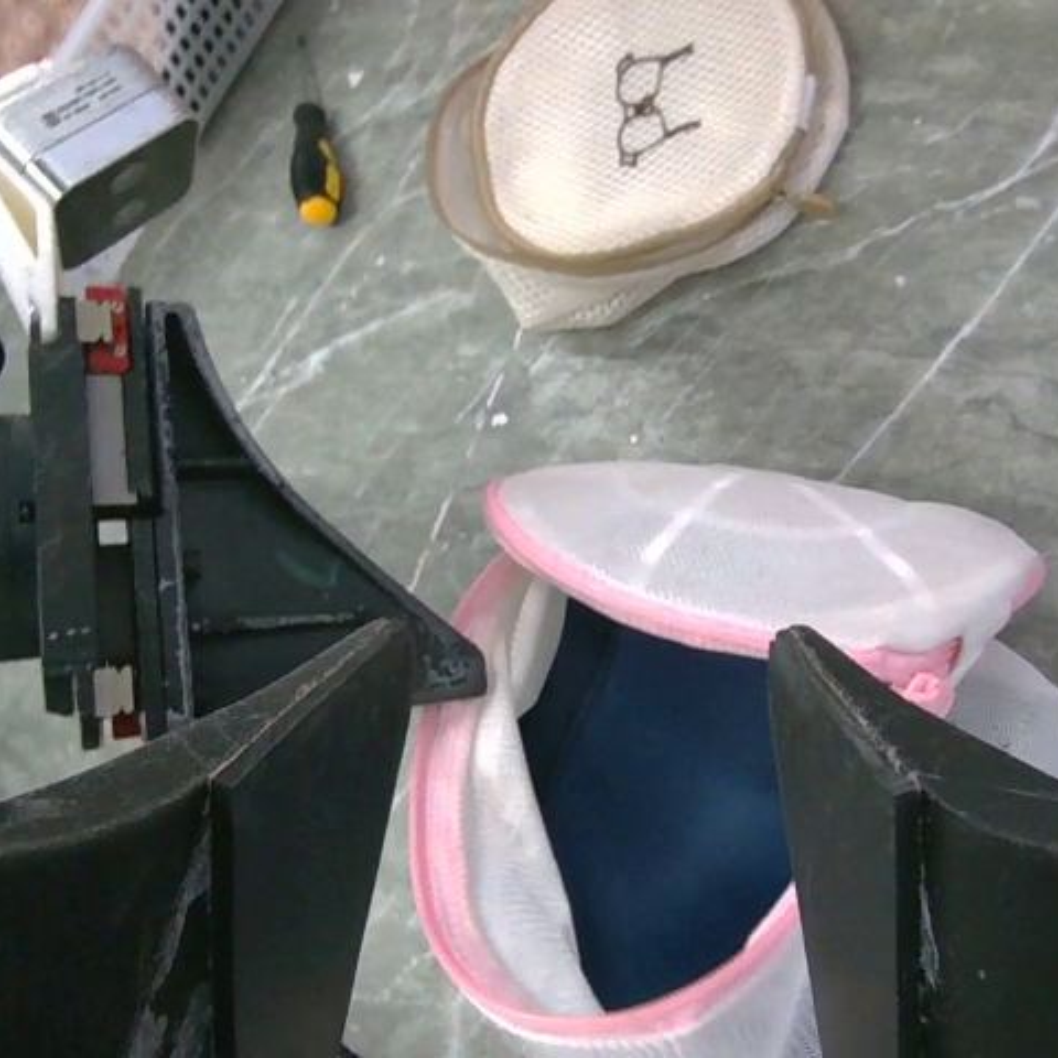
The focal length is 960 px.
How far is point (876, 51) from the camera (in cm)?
41.0
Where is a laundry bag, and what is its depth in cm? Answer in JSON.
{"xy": [640, 126], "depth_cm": 41.6}
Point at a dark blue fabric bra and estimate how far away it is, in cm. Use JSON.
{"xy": [646, 732], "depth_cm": 26.9}
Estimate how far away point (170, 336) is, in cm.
22.2
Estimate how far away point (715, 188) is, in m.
0.383
